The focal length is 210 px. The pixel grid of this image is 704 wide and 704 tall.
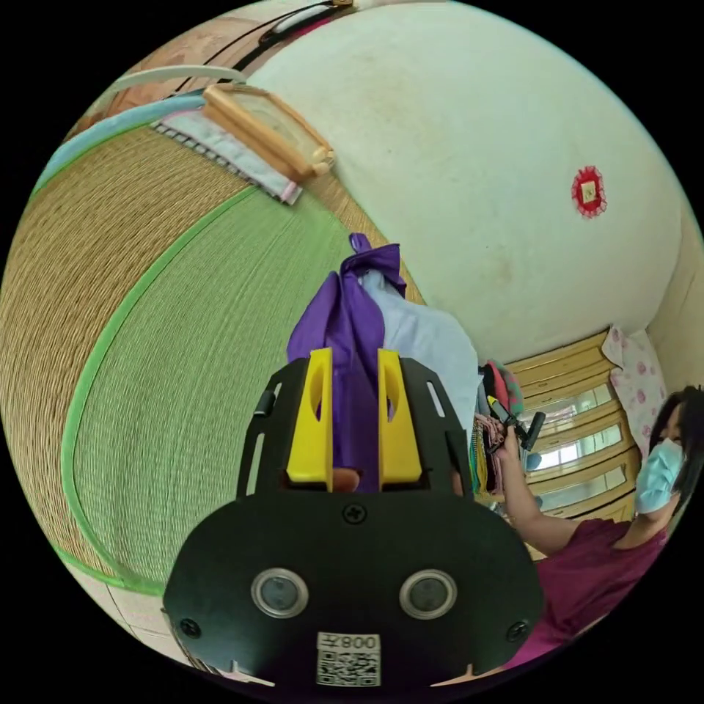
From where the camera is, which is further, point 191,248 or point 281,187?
point 281,187

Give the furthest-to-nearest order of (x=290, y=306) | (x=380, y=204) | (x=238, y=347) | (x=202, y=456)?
(x=380, y=204) → (x=290, y=306) → (x=238, y=347) → (x=202, y=456)

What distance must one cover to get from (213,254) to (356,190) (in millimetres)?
879

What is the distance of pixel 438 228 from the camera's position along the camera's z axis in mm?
931

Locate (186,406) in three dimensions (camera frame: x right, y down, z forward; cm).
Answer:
(-20.3, 5.7, 19.6)

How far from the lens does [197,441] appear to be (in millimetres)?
194

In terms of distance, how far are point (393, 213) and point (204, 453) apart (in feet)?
3.858

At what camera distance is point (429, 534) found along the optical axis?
0.041 m

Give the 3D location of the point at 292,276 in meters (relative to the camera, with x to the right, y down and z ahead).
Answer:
(-0.133, -0.176, 0.409)

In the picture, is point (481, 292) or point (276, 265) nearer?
point (276, 265)

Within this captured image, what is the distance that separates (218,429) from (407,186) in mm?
1144

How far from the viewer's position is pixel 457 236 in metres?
0.947

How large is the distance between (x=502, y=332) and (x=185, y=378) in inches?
81.74

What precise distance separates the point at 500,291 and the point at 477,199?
2.335 feet

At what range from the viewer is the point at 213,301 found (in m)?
0.257

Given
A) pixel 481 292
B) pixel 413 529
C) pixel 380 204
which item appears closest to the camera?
pixel 413 529

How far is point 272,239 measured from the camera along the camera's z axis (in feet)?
1.247

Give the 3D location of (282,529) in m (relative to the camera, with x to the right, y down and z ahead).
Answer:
(-0.019, 0.046, 0.042)

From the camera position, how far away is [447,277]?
1202 mm

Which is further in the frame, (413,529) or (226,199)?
(226,199)

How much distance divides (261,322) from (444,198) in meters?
1.056

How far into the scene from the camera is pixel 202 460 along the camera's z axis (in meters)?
0.192

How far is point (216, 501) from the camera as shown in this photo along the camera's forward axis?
184 mm
